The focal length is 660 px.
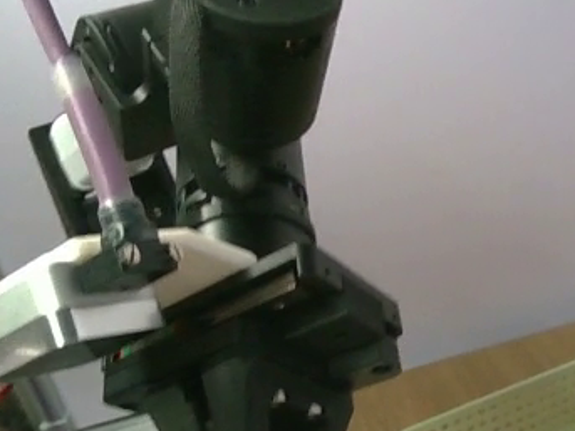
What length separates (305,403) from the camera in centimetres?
22.2

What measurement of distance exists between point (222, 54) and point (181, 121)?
4.0cm

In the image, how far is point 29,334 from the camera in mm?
174

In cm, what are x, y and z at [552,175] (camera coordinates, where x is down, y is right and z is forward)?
(-5.4, 35.9, 88.0)

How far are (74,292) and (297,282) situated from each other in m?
0.07

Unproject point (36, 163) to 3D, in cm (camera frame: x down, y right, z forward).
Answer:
(-5.8, -28.7, 77.8)

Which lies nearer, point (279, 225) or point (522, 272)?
point (279, 225)

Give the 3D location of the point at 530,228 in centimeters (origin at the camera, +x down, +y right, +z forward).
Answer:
(1.9, 34.0, 90.3)

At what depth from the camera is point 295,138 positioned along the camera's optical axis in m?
0.26

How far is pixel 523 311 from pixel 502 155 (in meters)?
0.24

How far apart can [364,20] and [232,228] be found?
23.06 inches

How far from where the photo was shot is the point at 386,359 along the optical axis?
231mm

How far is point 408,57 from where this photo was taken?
2.621 feet

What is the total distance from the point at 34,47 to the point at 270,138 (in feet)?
1.90

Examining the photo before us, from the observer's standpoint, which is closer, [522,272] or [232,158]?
[232,158]

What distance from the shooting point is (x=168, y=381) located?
223 millimetres

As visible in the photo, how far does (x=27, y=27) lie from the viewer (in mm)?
736

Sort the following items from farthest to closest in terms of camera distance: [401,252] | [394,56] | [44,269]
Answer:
[401,252] > [394,56] > [44,269]

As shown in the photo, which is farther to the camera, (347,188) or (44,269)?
(347,188)

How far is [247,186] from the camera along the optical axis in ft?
0.85

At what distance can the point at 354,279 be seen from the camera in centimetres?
22.7

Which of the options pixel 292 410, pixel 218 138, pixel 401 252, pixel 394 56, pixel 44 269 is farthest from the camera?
pixel 401 252

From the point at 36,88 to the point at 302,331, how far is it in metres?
0.63
